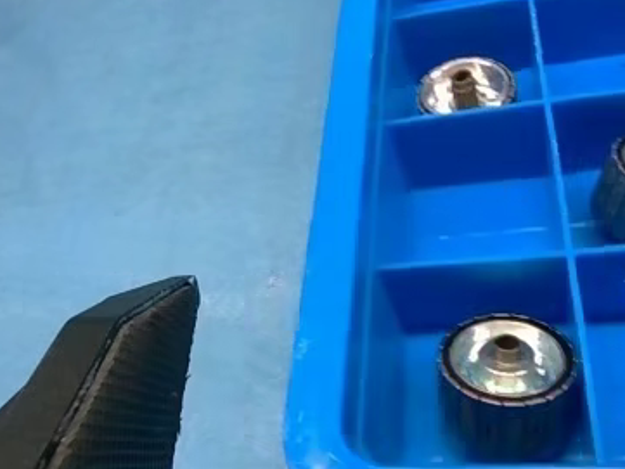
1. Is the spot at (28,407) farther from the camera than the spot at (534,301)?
No
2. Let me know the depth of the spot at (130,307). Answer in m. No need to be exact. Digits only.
0.09
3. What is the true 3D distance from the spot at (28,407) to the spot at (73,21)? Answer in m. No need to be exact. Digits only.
0.40
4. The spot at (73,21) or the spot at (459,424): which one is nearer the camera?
spot at (459,424)
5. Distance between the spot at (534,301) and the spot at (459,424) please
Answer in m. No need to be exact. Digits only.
0.04
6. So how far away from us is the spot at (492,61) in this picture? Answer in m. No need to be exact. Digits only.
0.23
